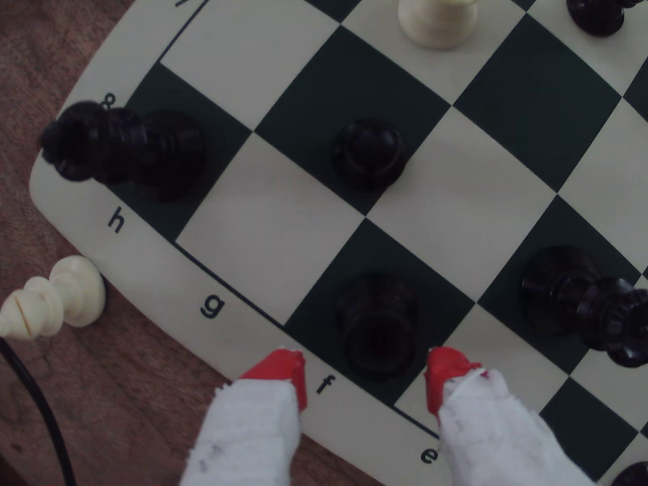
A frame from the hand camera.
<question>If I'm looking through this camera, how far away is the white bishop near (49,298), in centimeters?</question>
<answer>~12.3 centimeters</answer>
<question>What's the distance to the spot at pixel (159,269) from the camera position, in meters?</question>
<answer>~0.146 meters</answer>
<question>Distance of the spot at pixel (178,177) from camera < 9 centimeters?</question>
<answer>Nope</answer>
